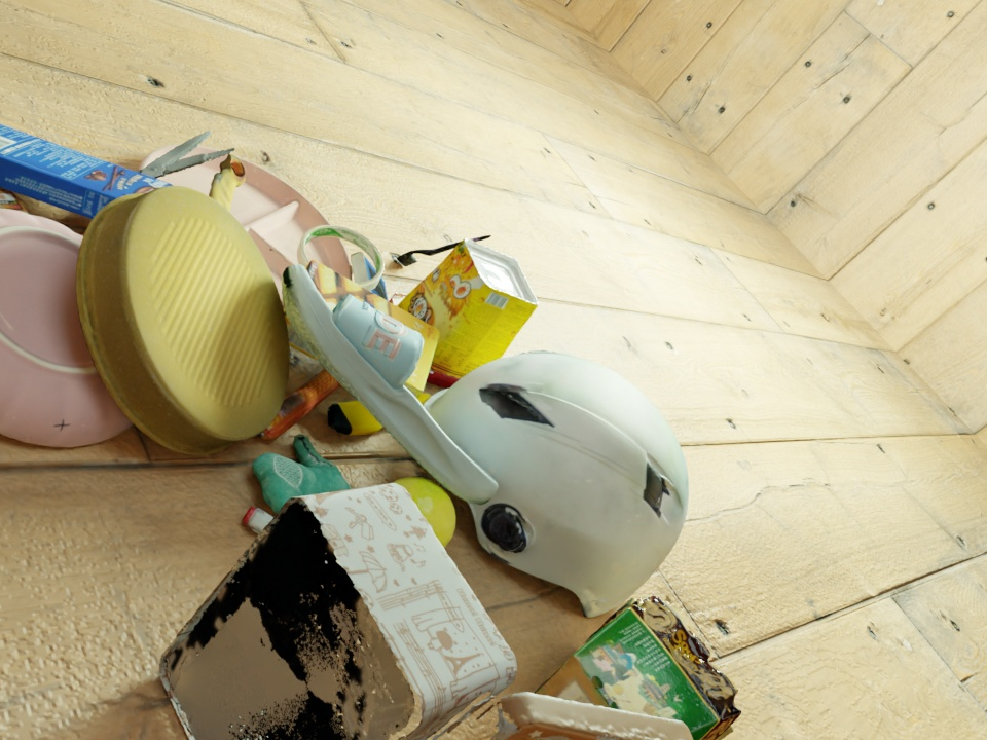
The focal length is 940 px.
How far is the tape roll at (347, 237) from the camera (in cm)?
91.7
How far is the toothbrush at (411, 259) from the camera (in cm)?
101.1
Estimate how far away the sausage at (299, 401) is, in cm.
79.8
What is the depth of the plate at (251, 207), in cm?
91.8
